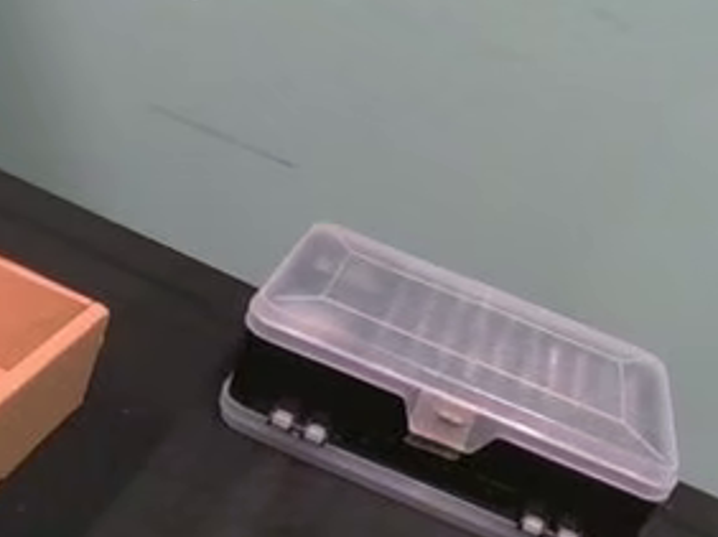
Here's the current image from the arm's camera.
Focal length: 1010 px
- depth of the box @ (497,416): 333 mm
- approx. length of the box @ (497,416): 153 mm
